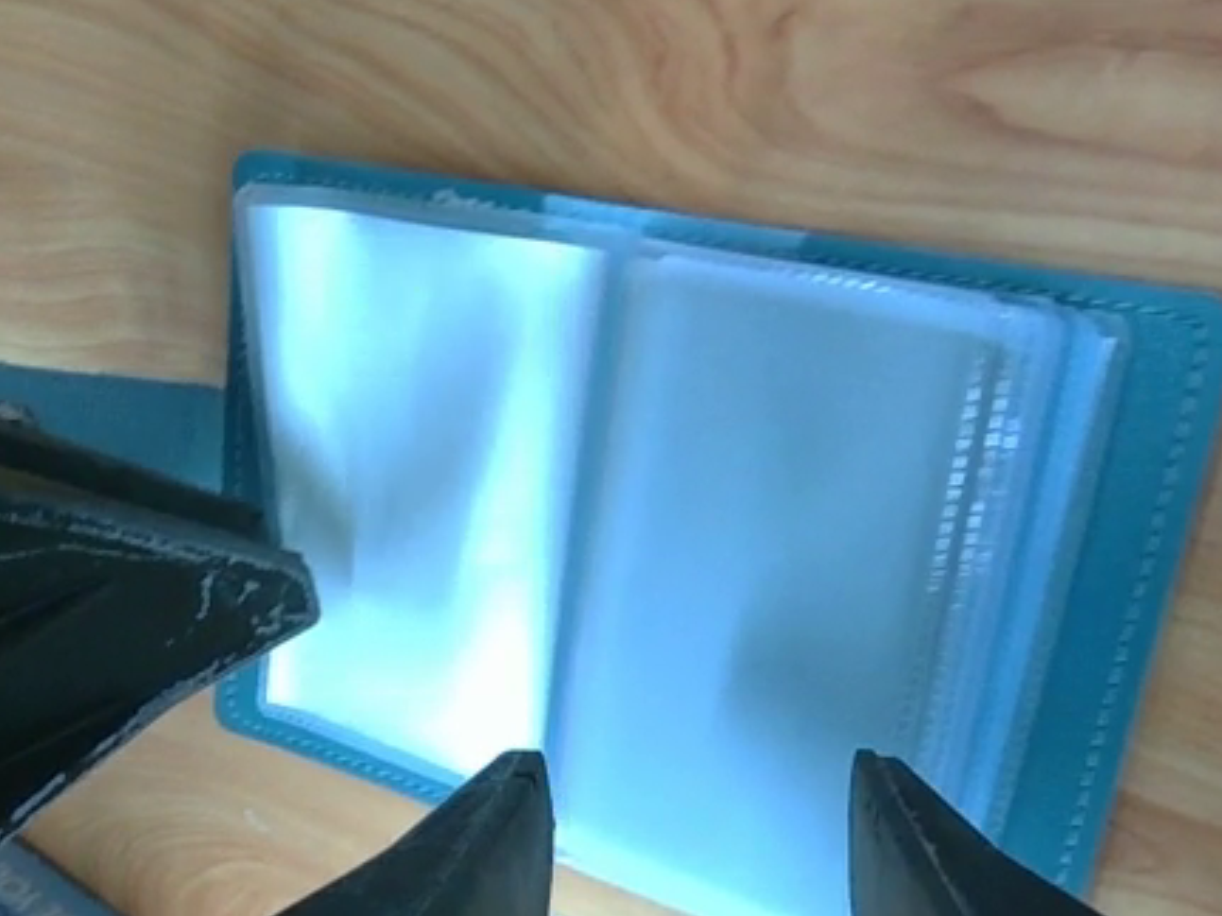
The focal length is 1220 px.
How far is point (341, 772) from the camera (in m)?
0.238
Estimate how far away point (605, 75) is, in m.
0.183
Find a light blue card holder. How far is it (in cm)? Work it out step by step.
Location: (730, 492)
Edges: (642, 890), (743, 226)
Size in pixels = sqrt((743 - 642)^2 + (890 - 226)^2) = 672 px
Physical size: about 10.0 cm
Depth = focal length * physical size / size in pixels = 1220 * 10.0 / 672 = 18.2 cm
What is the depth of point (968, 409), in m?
0.153
